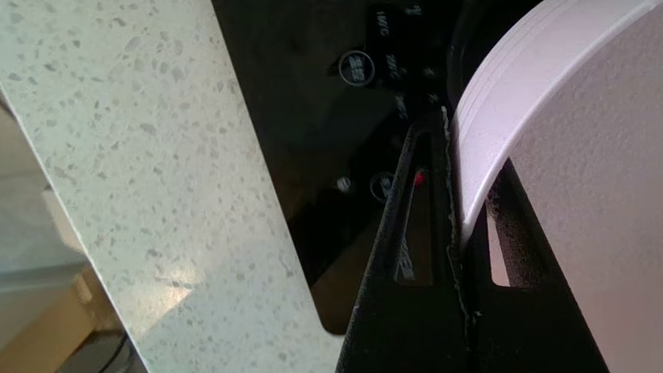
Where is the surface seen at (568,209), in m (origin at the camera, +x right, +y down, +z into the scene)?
(0.083, 0.008, 0.173)

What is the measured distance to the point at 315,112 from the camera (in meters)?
0.200

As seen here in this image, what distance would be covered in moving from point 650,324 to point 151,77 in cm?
21.0

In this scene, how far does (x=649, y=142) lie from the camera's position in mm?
164

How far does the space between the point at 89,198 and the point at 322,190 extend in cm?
9.8

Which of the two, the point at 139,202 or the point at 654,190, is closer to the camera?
the point at 654,190

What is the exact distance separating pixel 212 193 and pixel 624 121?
6.43 inches

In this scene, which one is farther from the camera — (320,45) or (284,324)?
(284,324)

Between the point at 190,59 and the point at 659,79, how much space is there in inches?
6.52

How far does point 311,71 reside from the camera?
0.193 metres

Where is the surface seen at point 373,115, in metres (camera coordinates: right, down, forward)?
(0.016, -0.027, 0.195)

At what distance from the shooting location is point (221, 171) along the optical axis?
22.3cm

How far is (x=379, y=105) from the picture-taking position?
0.634 ft

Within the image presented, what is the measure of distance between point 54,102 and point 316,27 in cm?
10.9

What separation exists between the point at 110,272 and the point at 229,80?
4.25 inches

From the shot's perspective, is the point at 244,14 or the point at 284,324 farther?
the point at 284,324

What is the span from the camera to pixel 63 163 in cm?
22.4

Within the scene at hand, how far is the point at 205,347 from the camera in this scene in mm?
268

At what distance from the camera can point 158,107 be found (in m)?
0.214

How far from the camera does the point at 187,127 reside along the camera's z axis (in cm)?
21.6

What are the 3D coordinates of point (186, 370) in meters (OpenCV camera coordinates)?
(-0.071, 0.092, 0.277)
